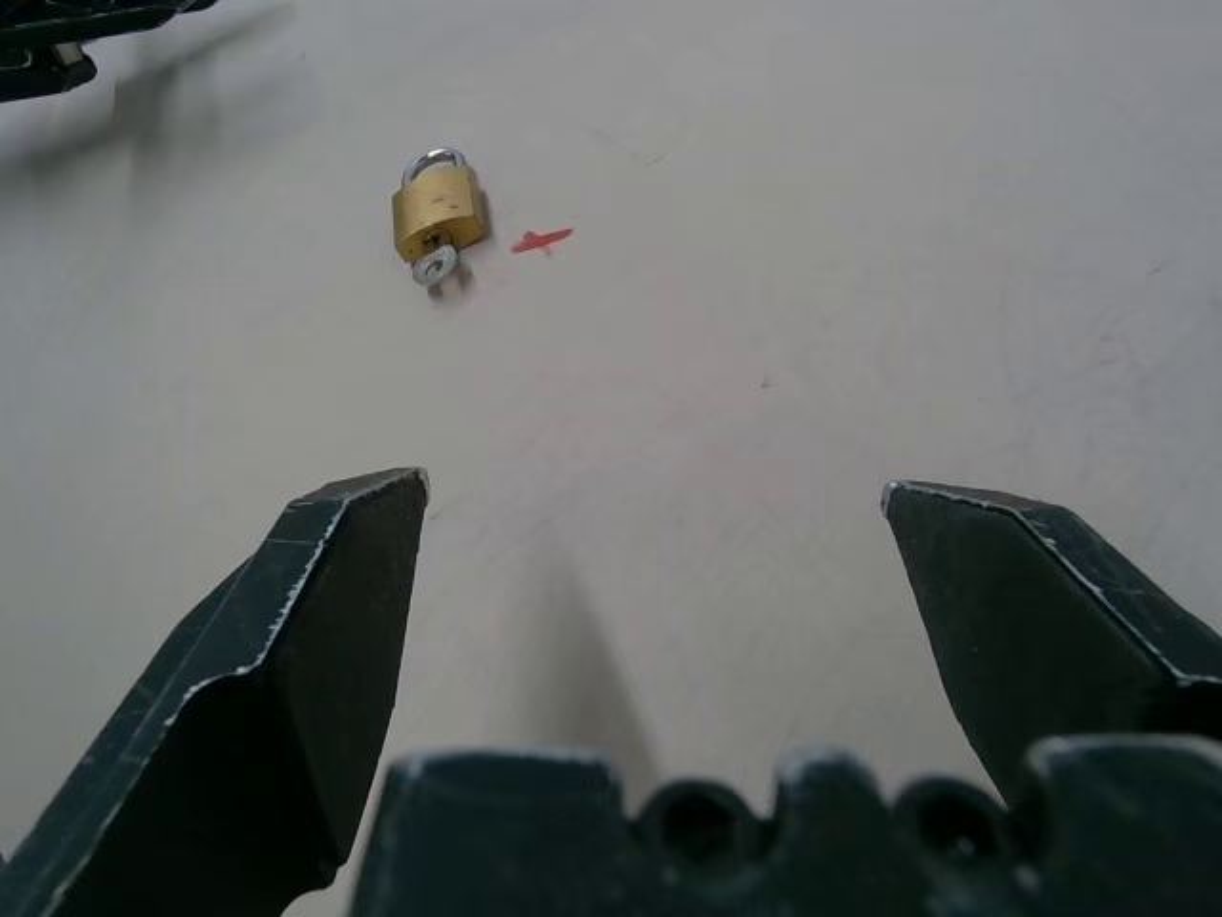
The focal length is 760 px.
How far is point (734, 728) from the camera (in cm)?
12.5
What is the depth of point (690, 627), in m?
0.138
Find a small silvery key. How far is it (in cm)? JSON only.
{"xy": [434, 266], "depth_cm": 20.9}
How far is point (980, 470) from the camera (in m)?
0.140
